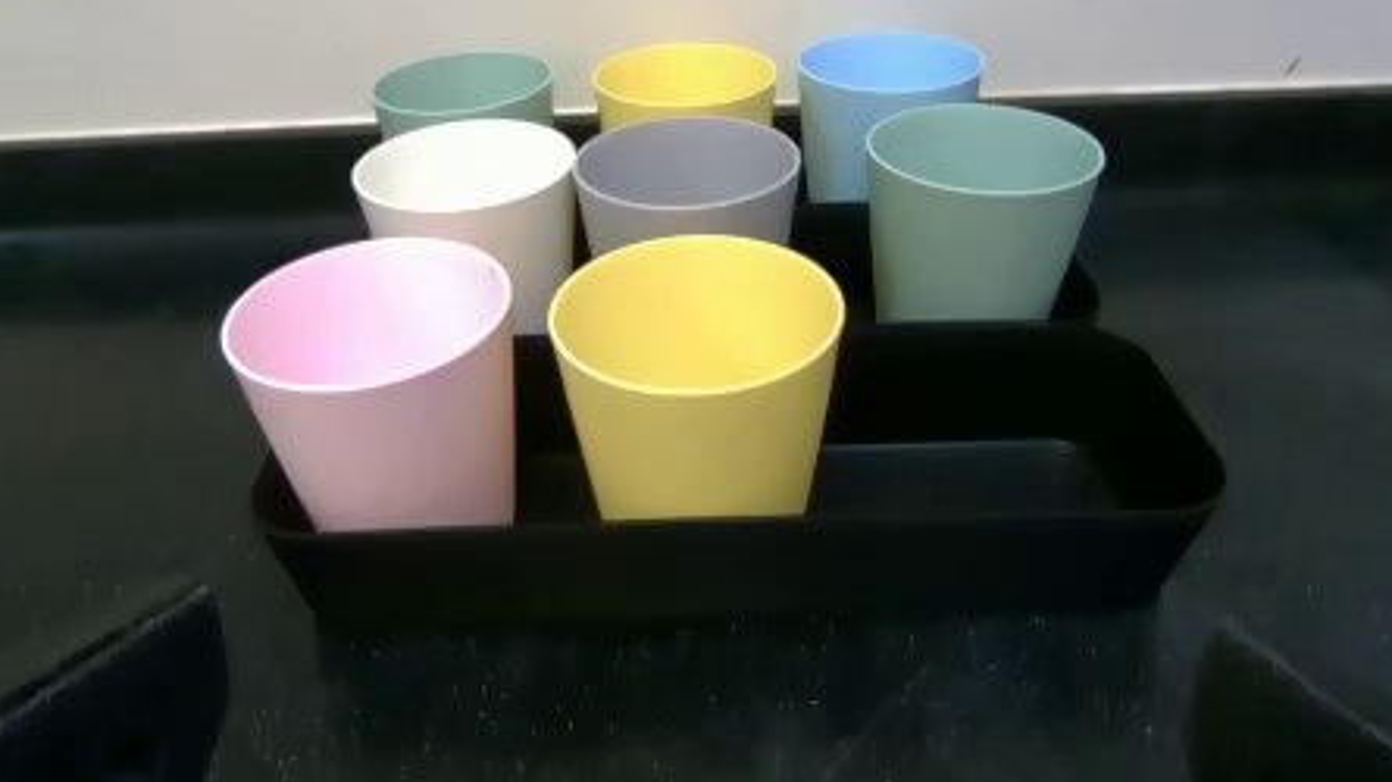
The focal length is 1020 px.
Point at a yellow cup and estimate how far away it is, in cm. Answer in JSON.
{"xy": [699, 314], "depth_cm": 29.1}
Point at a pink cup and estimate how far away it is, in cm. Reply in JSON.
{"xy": [367, 333], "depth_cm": 29.0}
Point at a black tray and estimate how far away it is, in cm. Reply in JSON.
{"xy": [1021, 473], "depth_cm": 32.9}
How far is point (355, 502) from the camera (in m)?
0.259
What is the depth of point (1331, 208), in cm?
46.9
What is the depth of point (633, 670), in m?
0.272
